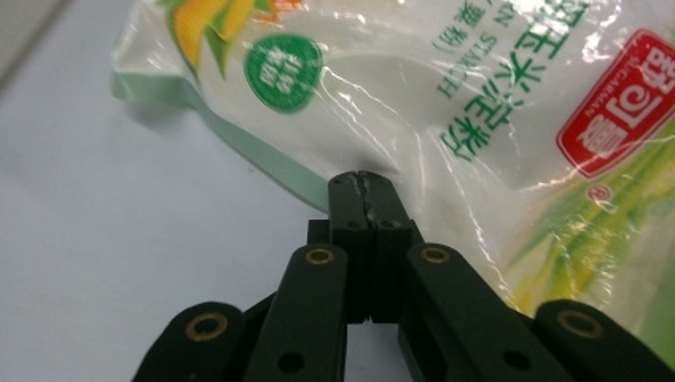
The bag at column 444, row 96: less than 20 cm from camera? Yep.
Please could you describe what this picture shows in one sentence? A black gripper with its jaws together is in front of a shiny plastic packet with green and red printing, lying on a pale surface.
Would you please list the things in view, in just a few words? Black gripper, printed plastic packet, pale surface
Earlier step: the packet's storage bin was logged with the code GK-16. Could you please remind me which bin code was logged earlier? The bin code logged earlier was GK-16.
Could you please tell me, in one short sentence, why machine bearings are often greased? Grease reduces friction and wear between the moving parts.
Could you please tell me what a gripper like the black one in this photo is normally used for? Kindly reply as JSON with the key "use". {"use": "grasping and holding objects"}
